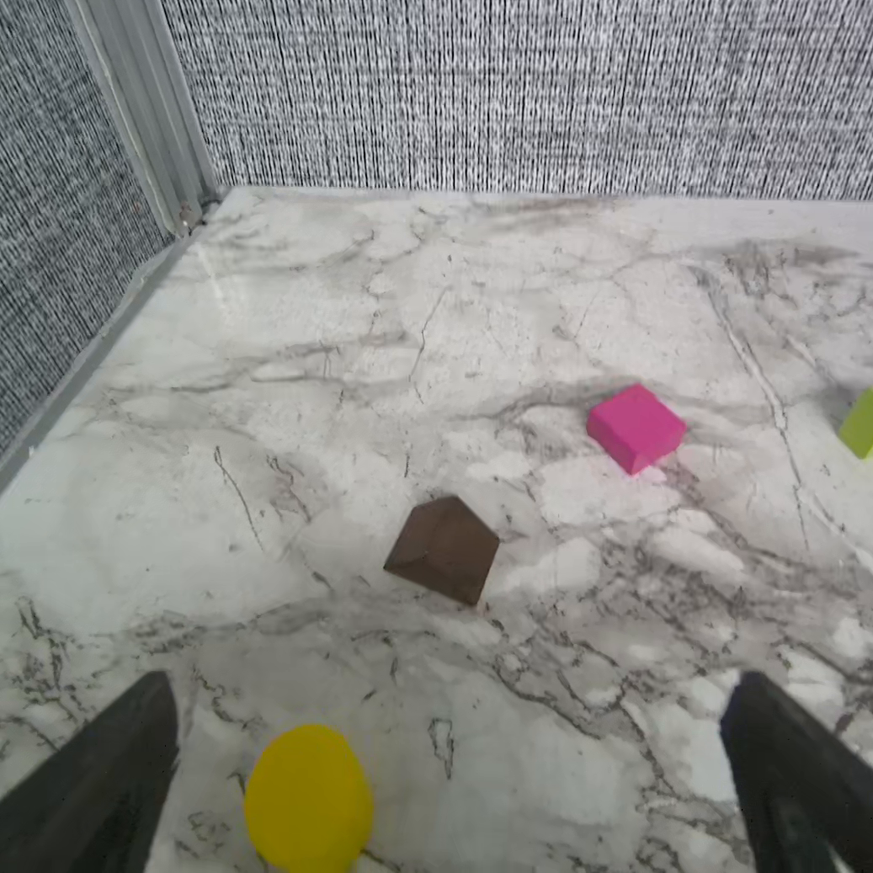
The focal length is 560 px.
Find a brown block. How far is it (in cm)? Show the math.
Position in the image: (443, 550)
Edge pixels: (403, 526), (492, 564)
Apparent span = √((492 - 403)² + (564 - 526)²) = 97 px
Real span ≈ 3.7 cm
Depth = focal length × real span / apparent span = 560 × 3.7 / 97 = 21.4 cm
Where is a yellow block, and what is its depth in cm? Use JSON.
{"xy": [308, 798], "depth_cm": 14.7}
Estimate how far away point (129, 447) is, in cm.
26.7
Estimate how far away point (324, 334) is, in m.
0.316
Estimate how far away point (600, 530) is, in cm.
22.9
